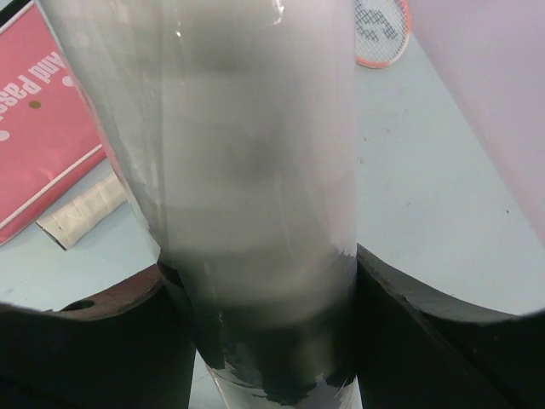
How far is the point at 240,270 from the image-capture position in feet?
0.257

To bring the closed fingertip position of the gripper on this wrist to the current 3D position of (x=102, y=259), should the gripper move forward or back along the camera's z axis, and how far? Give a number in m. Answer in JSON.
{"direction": "forward", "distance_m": 0.126}

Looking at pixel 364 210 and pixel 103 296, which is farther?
pixel 364 210

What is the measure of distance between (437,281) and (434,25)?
44.7 centimetres

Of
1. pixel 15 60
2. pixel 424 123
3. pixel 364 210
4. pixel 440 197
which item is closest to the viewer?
pixel 15 60

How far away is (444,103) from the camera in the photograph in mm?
560

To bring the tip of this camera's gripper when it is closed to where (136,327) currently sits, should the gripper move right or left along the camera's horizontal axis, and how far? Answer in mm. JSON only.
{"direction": "left", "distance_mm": 30}

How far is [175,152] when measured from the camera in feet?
0.216

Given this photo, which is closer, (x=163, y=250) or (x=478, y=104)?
(x=163, y=250)

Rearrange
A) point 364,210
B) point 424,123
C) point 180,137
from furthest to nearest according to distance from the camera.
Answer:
point 424,123, point 364,210, point 180,137

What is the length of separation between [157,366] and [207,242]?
0.039 meters

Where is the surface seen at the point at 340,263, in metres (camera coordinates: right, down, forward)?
(0.018, 0.016, 0.094)

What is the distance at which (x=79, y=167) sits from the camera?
279 millimetres

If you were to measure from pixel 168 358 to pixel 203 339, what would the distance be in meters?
0.012

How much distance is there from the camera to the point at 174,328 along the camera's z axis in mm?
99

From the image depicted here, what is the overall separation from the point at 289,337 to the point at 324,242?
29mm

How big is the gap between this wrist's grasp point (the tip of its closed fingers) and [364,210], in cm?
28.1

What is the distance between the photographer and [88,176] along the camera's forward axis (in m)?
0.288

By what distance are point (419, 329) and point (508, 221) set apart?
1.852ft

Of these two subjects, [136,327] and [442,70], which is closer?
[136,327]

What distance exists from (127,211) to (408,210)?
33.9 centimetres

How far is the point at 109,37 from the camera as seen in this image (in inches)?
2.27

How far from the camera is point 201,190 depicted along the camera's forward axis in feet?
0.226

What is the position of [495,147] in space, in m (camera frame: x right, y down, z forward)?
(0.371, -0.099, 0.558)

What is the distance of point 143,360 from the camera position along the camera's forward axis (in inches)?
3.02

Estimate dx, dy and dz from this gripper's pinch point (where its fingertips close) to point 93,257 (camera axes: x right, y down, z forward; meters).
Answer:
(-0.150, 0.025, 0.123)

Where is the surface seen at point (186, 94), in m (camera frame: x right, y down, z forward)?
(-0.016, -0.021, 0.061)
